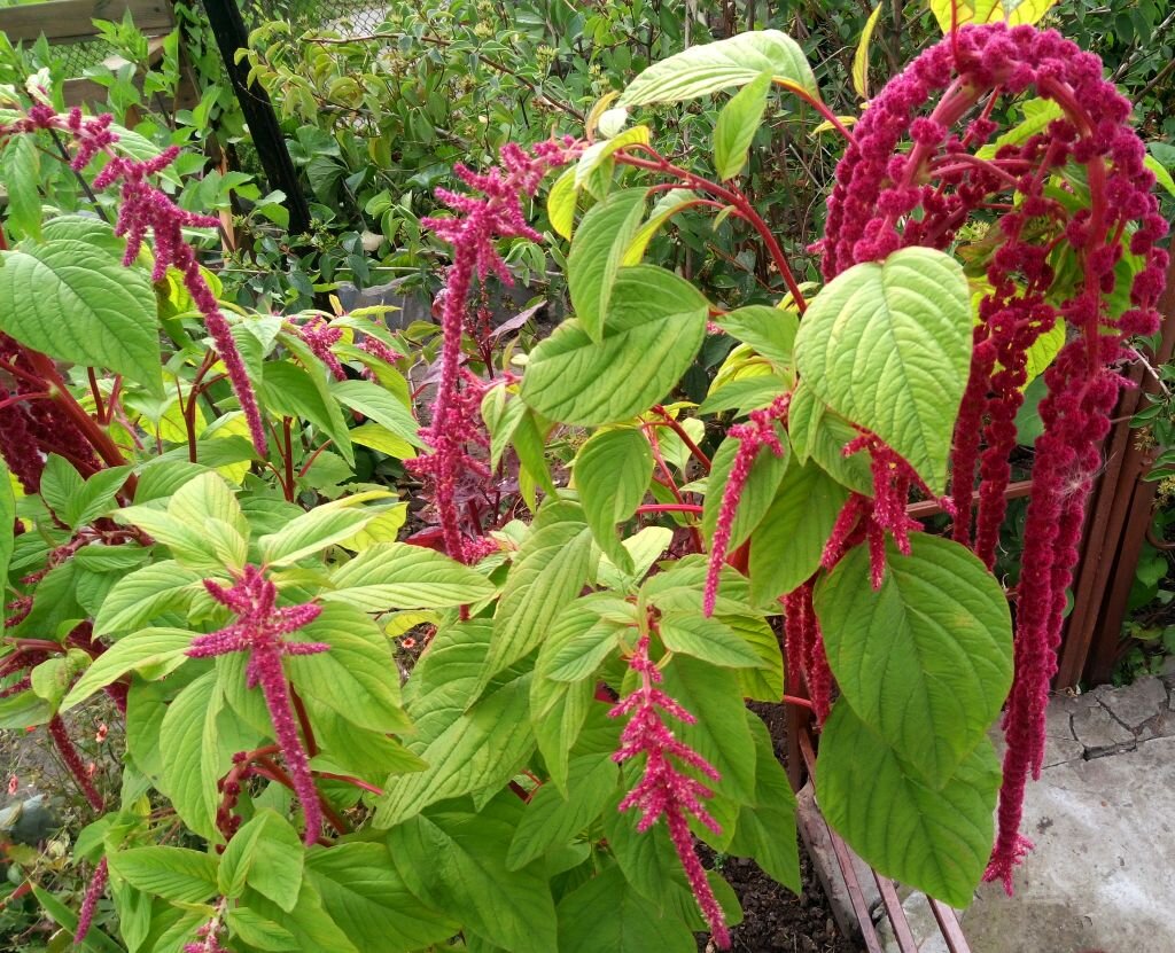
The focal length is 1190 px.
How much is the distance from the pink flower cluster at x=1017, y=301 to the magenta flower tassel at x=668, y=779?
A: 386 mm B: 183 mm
A
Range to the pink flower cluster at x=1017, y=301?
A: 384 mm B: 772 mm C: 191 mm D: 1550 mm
B
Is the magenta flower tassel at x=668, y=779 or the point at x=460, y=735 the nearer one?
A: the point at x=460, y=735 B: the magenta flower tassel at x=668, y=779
B
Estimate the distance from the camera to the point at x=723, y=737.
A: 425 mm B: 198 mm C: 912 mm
C
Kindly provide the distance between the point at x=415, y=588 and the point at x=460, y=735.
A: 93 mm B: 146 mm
B
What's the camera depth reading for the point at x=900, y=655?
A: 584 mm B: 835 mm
B
